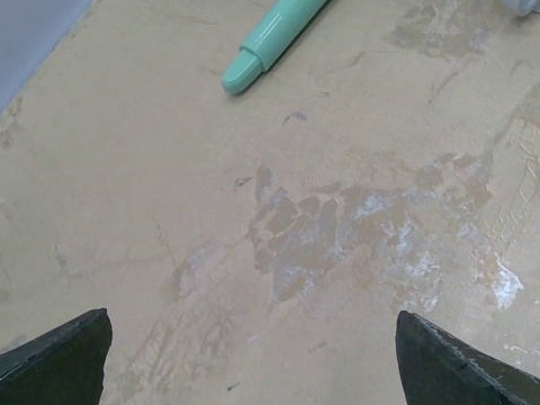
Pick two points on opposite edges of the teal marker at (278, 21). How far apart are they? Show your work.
Real size ≈ 3.2 cm
Opposite edges: (268, 12), (297, 37)
Size in the image = √((297 − 268)² + (37 − 12)²) = 38 px
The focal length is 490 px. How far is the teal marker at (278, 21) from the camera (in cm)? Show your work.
Depth = focal length × real size / size in the image = 490 × 3.2 / 38 = 41.3 cm
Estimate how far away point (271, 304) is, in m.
0.327
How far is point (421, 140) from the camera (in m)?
0.345
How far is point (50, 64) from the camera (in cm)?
56.7
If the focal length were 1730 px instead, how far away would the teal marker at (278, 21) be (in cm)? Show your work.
Depth = focal length × real size / size in the image = 1730 × 3.2 / 38 = 145.7 cm
